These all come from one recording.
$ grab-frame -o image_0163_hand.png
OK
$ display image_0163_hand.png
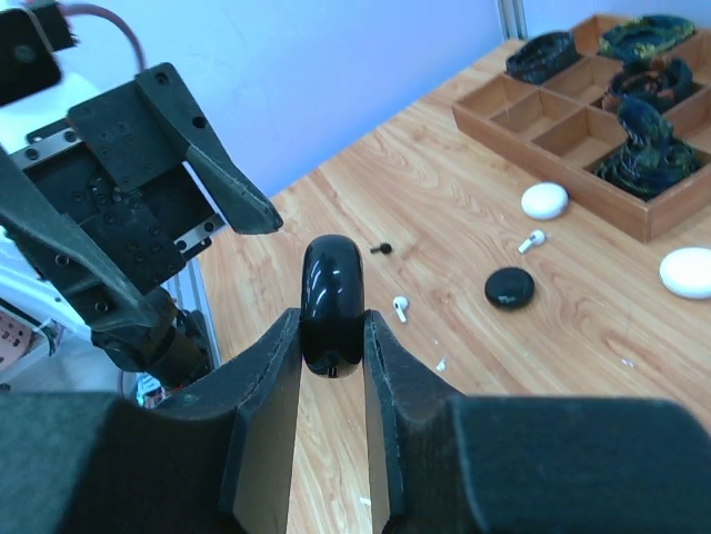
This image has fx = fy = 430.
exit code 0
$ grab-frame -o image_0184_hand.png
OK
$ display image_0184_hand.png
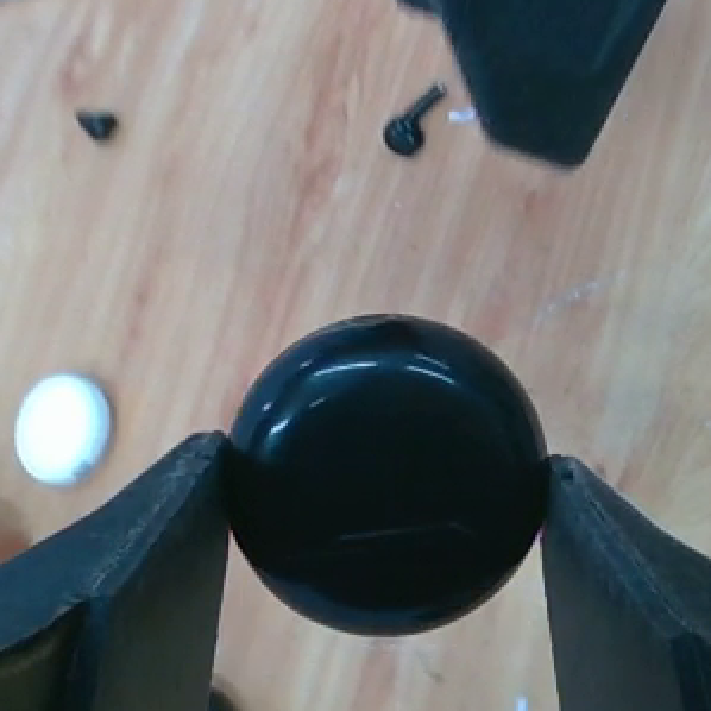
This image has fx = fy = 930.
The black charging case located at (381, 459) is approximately two inches in width.
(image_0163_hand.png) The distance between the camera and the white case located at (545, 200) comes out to nineteen inches.
